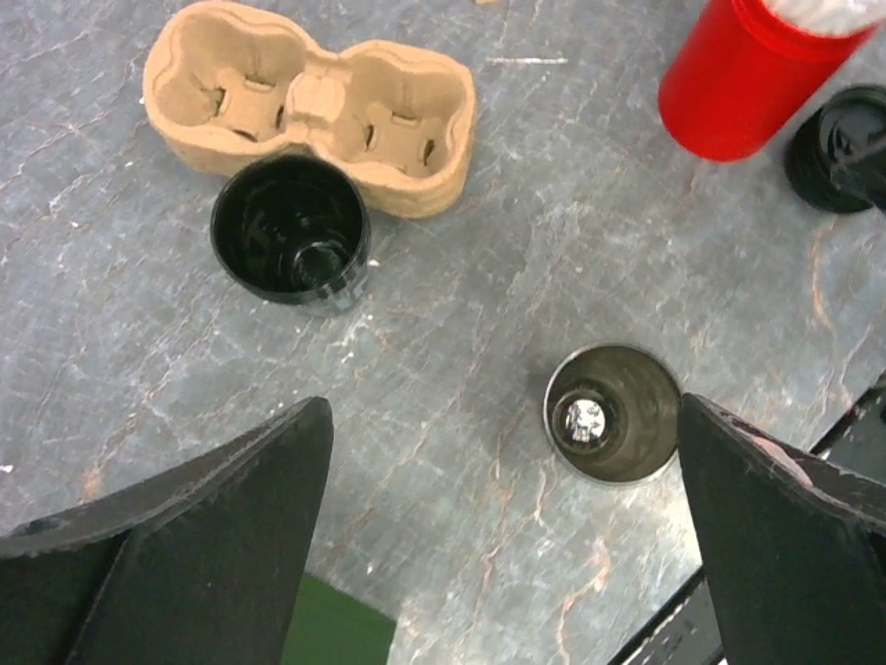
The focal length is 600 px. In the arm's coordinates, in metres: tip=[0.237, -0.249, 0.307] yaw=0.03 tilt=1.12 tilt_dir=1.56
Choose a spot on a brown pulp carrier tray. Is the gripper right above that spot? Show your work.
Brown pulp carrier tray: at (252, 96)
Spot straight below the gripper: (470, 455)
Error right in the picture ≈ -0.161 m
Error up in the picture ≈ 0.254 m
Picture right, in the arm's axes = (cos(yaw), sin(yaw)) = (cos(0.03), sin(0.03)) = (1.000, 0.030)
Picture up, in the arm's axes = (-sin(yaw), cos(yaw)) = (-0.030, 1.000)
Move = error right * picture right + error up * picture up = -0.161 * (1.000, 0.030) + 0.254 * (-0.030, 1.000) = (-0.169, 0.249) m
New position = tip + move = (0.237, -0.249) + (-0.169, 0.249) = (0.068, 0.000) m
Distance to move = sqrt((-0.169)^2 + 0.249^2) = 0.301 m
Lined up (within 0.02 m)? 0.301 >= 0.02, so no
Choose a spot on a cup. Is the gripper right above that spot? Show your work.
Cup: at (290, 218)
Spot straight below the gripper: (470, 455)
Error right in the picture ≈ -0.124 m
Error up in the picture ≈ 0.155 m
Picture right, in the arm's axes = (cos(yaw), sin(yaw)) = (cos(0.03), sin(0.03)) = (1.000, 0.030)
Picture up, in the arm's axes = (-sin(yaw), cos(yaw)) = (-0.030, 1.000)
Move = error right * picture right + error up * picture up = -0.124 * (1.000, 0.030) + 0.155 * (-0.030, 1.000) = (-0.129, 0.151) m
New position = tip + move = (0.237, -0.249) + (-0.129, 0.151) = (0.108, -0.098) m
Distance to move = sqrt((-0.129)^2 + 0.151^2) = 0.199 m
Lined up (within 0.02 m)? 0.199 >= 0.02, so no
